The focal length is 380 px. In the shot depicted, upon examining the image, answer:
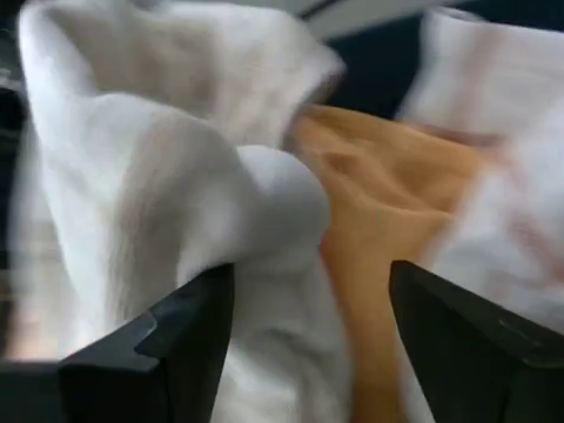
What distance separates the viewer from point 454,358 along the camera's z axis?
0.077 m

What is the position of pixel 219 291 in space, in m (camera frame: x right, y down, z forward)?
(-0.014, 0.018, 0.083)

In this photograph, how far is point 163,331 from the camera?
0.063 metres

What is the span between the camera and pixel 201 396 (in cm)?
7.5

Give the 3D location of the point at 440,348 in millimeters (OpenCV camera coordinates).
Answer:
(34, 30, 82)

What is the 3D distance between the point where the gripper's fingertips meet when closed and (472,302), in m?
0.043

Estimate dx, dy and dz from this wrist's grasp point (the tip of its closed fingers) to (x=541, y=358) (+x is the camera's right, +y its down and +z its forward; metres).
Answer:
(0.028, 0.004, -0.053)

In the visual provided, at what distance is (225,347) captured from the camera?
9.1 centimetres

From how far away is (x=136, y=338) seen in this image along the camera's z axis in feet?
0.199

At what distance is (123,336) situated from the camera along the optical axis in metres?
0.061

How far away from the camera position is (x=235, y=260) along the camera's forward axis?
102 mm

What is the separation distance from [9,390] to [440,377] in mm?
79

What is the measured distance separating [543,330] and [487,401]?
0.016 m

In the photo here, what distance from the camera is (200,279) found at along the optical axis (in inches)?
3.39

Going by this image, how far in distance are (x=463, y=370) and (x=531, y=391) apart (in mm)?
18

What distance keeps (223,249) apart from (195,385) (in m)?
0.037

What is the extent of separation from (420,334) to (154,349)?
0.063 m

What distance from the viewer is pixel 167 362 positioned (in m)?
0.057

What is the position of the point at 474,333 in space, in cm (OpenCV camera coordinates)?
(3.5, 2.2, 6.9)

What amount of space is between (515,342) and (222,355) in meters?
0.060
